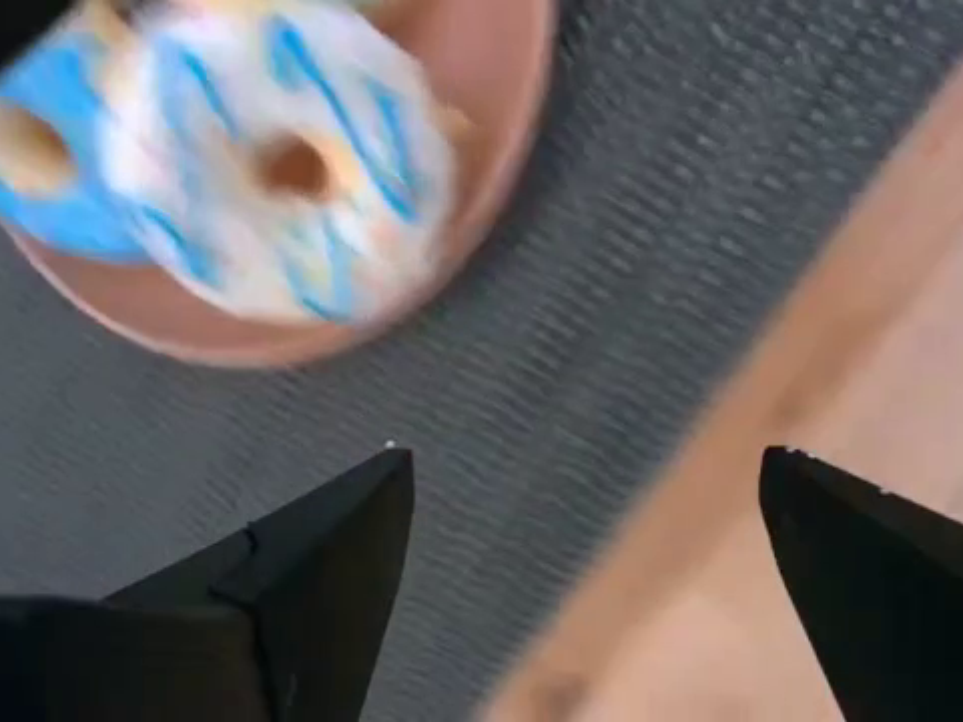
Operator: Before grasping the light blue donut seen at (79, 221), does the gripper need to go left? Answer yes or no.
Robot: Yes
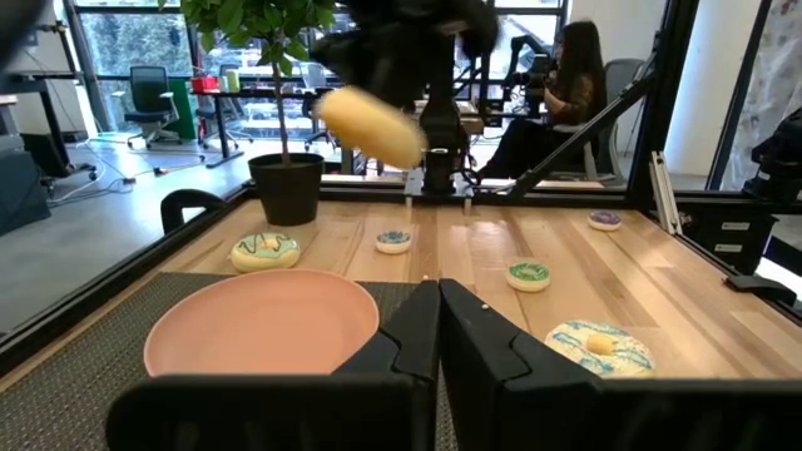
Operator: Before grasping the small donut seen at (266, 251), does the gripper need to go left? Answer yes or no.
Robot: Yes
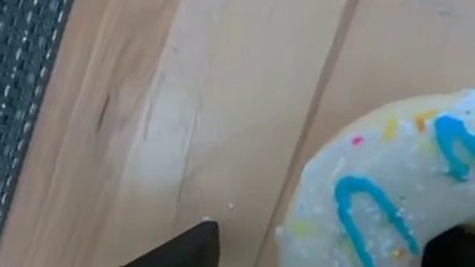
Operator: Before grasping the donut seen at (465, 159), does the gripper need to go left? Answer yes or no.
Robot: No
